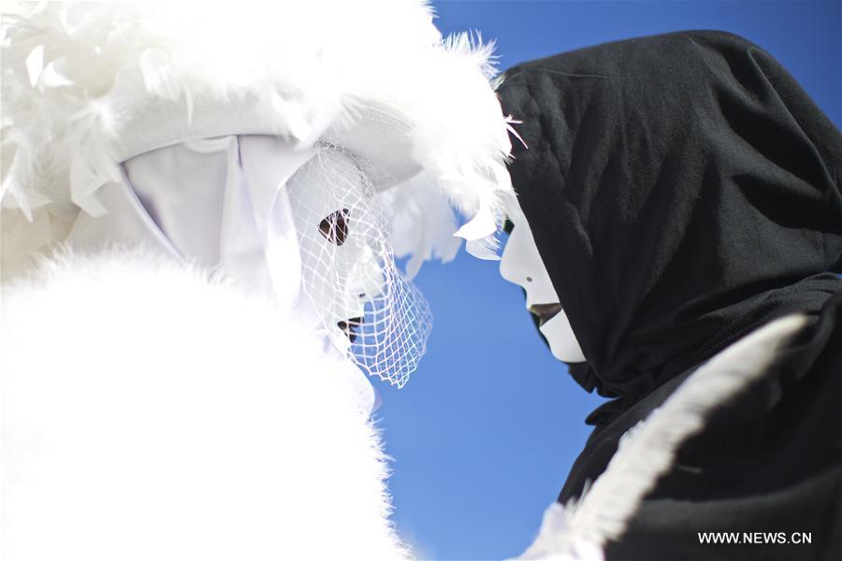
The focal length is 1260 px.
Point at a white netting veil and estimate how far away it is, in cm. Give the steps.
Pixel: (356, 268)
Edge pixels: (313, 156), (399, 386)
Size in the image = sqrt((399 - 313)**2 + (386 - 156)**2) = 246 px
True size ~ 16.9 cm
Depth = focal length * true size / size in the image = 1260 * 16.9 / 246 = 86.6 cm
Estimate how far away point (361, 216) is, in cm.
86.2
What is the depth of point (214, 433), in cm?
72.1
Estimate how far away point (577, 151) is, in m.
0.992
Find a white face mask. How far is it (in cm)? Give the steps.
Pixel: (537, 288)
Edge pixels: (509, 206), (571, 361)
Size in the image = sqrt((571 - 509)**2 + (361 - 206)**2) = 167 px
True size ~ 13.9 cm
Depth = focal length * true size / size in the image = 1260 * 13.9 / 167 = 104.9 cm
